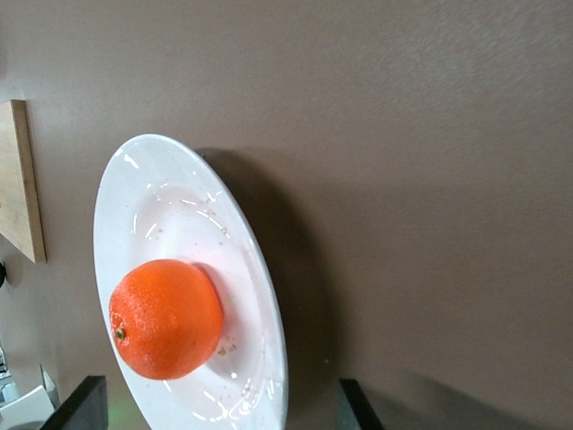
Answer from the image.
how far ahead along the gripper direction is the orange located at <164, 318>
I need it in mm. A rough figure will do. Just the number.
60
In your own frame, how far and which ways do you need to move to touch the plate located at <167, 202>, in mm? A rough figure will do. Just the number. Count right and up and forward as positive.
-45, 76, 112
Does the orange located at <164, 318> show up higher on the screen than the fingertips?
yes
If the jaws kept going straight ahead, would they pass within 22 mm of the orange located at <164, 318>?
no
